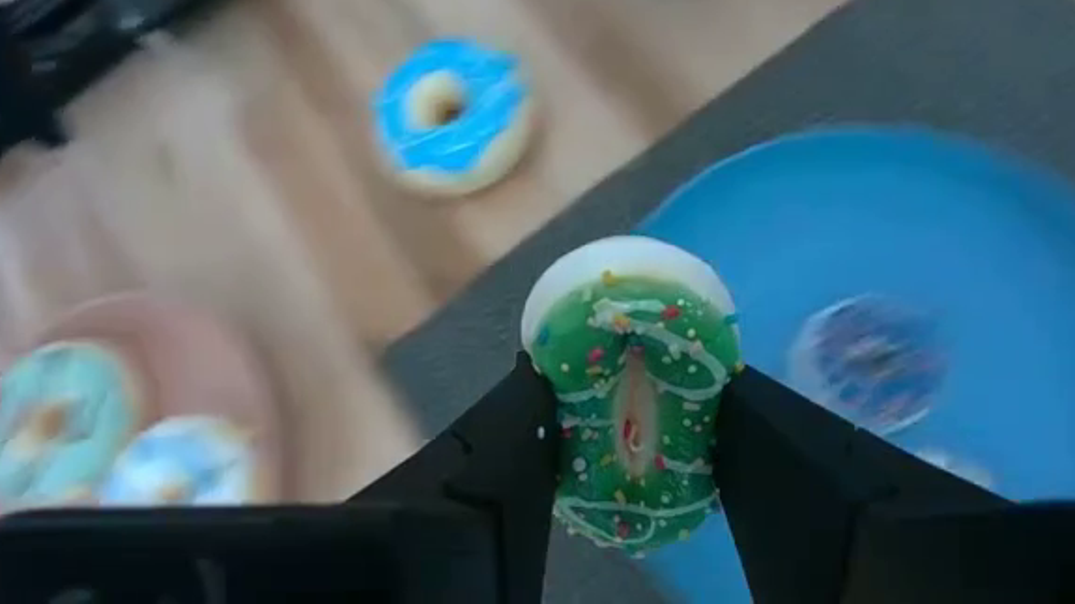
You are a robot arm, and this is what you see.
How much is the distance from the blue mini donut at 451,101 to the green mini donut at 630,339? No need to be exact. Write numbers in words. Two hundred twenty-two millimetres.
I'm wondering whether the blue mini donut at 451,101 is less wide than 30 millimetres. No.
